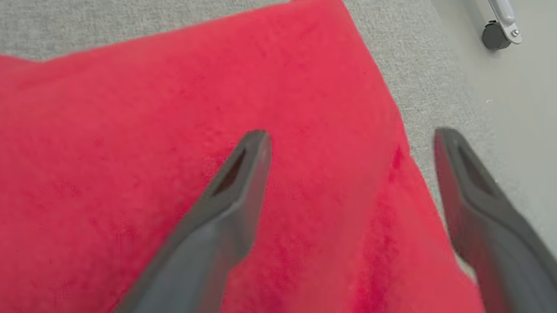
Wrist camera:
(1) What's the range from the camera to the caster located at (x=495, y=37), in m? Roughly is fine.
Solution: approx. 0.82 m
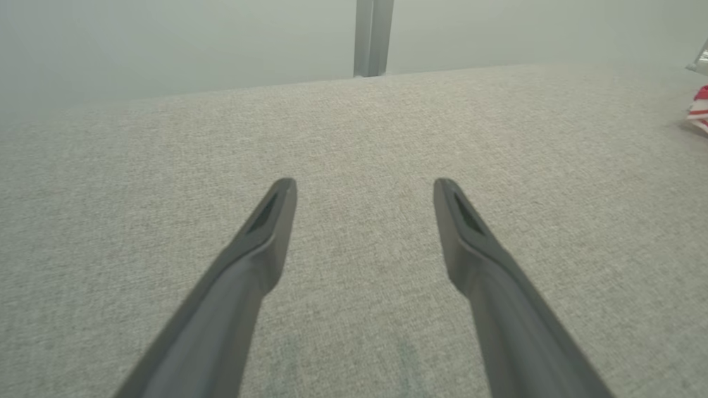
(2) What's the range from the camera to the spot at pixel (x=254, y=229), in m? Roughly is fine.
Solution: approx. 0.09 m
